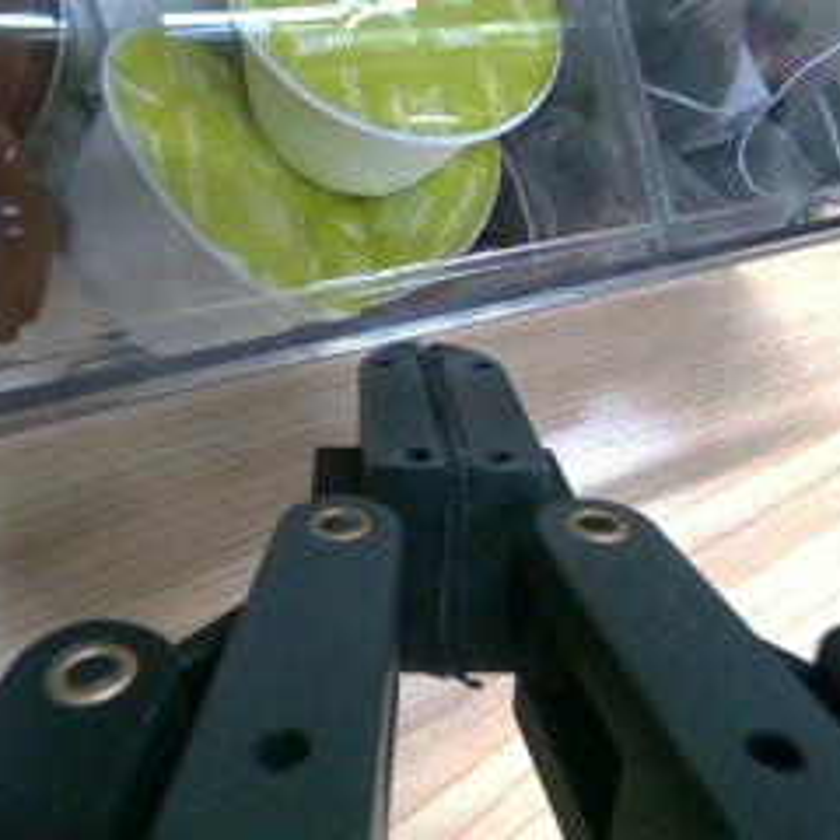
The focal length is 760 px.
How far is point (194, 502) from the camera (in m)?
0.165
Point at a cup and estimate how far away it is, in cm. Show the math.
Position in the image: (383, 85)
Endpoints: (253, 98), (540, 98)
Apparent span = 540 - 253 = 287 px
Actual span ~ 4.3 cm
Depth = focal length * actual span / apparent span = 760 * 4.3 / 287 = 11.4 cm
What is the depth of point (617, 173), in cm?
15.7
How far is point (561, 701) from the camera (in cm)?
7.6
